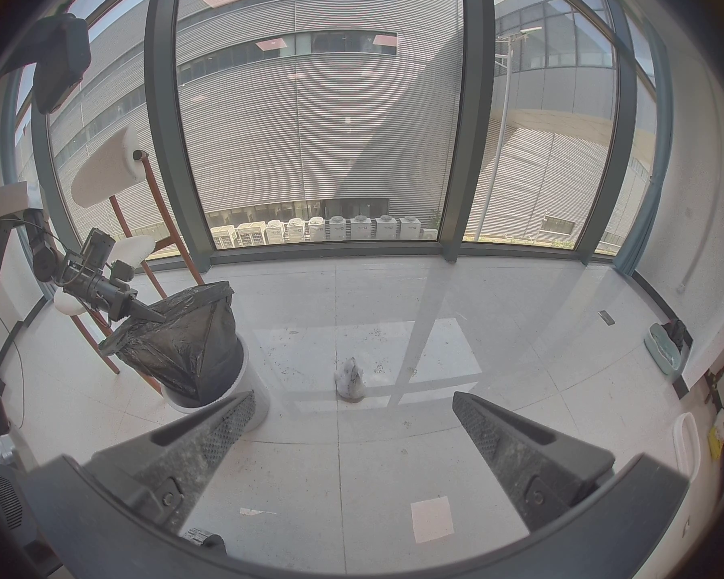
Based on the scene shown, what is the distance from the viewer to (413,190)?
1061mm

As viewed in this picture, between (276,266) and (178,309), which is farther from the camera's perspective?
(276,266)

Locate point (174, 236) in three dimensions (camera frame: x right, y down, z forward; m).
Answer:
(-0.644, -0.188, 0.553)

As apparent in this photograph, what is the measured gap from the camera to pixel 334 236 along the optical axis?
119.4 centimetres

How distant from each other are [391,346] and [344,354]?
16.9 cm

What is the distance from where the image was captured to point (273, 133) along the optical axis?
2.647ft

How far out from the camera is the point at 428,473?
1.324 ft

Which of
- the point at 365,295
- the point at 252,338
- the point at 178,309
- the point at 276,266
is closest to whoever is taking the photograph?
the point at 178,309

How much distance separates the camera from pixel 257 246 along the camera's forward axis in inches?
45.72

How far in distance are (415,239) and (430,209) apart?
0.203 m

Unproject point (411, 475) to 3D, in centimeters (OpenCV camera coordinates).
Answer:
(12.5, 46.1, 40.2)

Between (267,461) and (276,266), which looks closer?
(267,461)

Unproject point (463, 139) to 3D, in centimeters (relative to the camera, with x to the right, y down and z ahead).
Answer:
(49.1, -72.2, 81.9)

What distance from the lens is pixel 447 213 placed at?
110.5 cm

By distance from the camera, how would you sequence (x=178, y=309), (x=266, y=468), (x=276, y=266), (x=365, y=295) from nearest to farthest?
(x=178, y=309) < (x=266, y=468) < (x=365, y=295) < (x=276, y=266)

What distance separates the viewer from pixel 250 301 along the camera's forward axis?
88.2 centimetres

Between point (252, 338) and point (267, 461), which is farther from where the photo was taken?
point (252, 338)

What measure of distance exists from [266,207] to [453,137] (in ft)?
3.449

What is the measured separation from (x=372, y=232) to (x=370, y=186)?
269 millimetres

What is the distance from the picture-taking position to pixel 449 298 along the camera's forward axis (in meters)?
0.915

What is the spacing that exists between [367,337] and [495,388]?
1.574ft

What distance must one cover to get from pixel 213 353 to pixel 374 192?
1018mm

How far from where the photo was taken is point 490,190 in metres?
1.056
